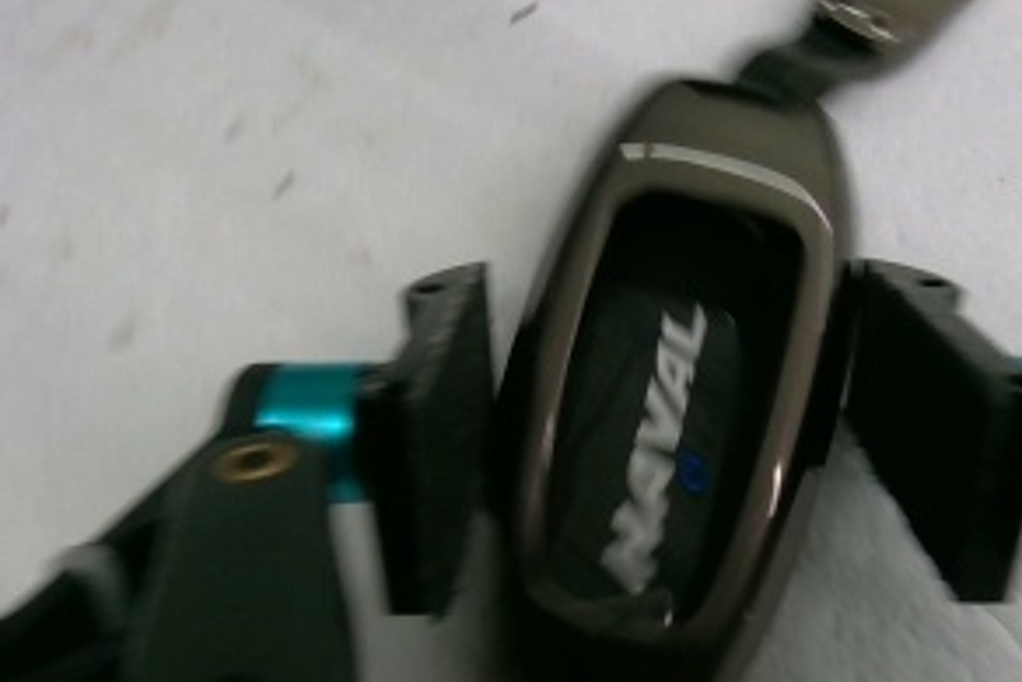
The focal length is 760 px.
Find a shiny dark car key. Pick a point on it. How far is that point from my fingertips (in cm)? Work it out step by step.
Where the fingertips would meet: at (671, 407), depth ≈ 11.2 cm
Shiny dark car key: at (670, 389), depth ≈ 9.2 cm
Forward = object depth - fingertip depth = 9.2 - 11.2 = -2.0 cm
Right of the fingertips ≈ -0.2 cm
Down from the fingertips ≈ -0.3 cm
Total distance = √(forward² + right² + down²) = √((-2.0)² + (-0.2)² + (-0.3)²) = 2.0 cm
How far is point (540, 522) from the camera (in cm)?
8.7
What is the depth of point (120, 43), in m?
0.132
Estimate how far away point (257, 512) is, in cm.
6.0
